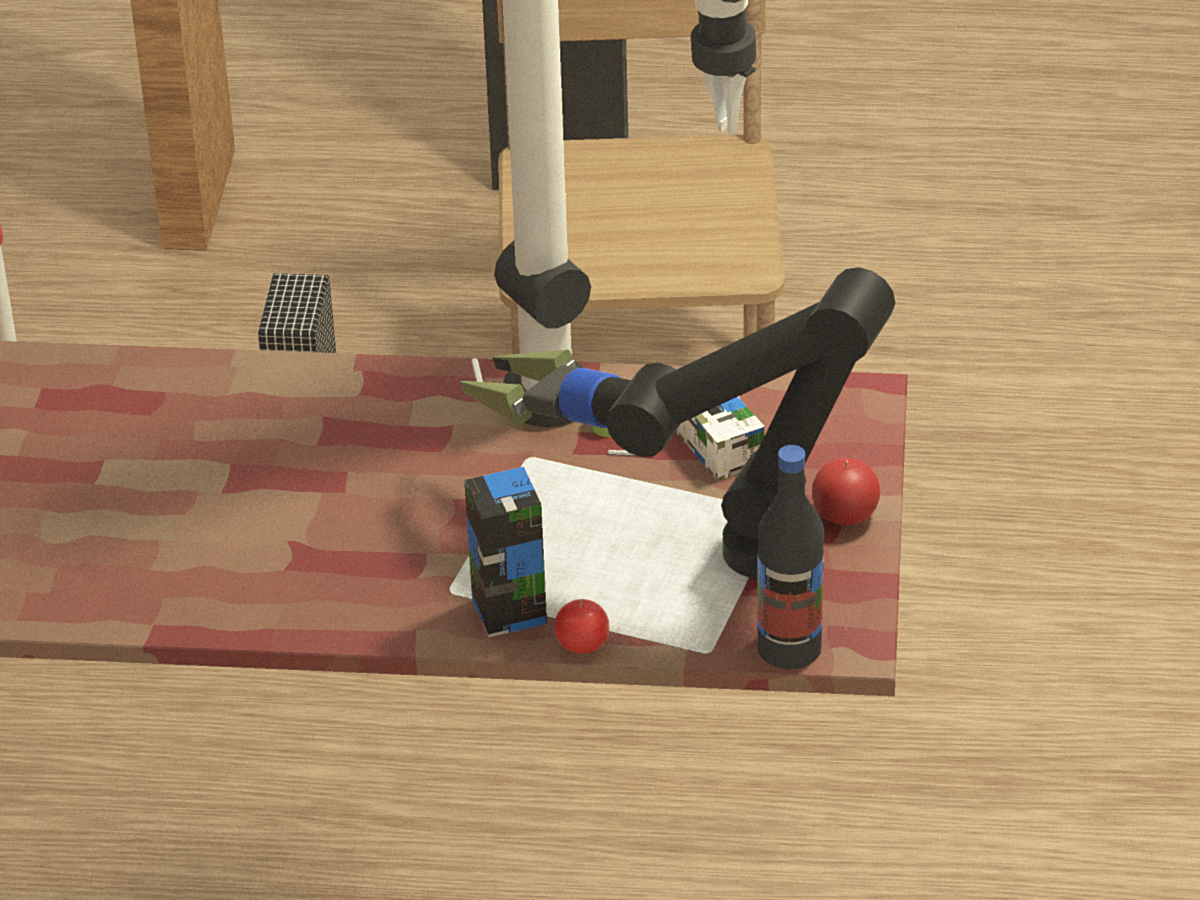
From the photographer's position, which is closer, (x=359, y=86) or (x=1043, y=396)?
(x=1043, y=396)

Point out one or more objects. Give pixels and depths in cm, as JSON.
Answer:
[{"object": "box", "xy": [506, 551], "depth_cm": 426.4}]

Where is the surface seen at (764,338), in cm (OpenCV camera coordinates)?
(18.8, -12.7, 416.1)

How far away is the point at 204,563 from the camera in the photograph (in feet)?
14.62

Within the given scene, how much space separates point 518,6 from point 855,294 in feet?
1.75

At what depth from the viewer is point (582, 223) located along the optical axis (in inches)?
225.48

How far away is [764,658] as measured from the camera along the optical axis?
4298 millimetres

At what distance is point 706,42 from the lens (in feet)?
14.72

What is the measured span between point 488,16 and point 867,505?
2.13 meters

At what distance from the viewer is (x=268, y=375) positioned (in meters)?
4.73

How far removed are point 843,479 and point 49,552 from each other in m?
0.98

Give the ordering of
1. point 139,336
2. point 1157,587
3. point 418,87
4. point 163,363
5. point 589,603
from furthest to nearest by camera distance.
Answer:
point 418,87
point 139,336
point 1157,587
point 163,363
point 589,603

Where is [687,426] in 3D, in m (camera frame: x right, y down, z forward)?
(0.110, -0.030, 4.582)

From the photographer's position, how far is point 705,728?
18.095ft

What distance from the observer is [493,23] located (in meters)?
6.34

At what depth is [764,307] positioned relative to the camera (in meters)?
5.61

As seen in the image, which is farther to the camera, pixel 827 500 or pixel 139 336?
pixel 139 336

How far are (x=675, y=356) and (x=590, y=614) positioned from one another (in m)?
1.95
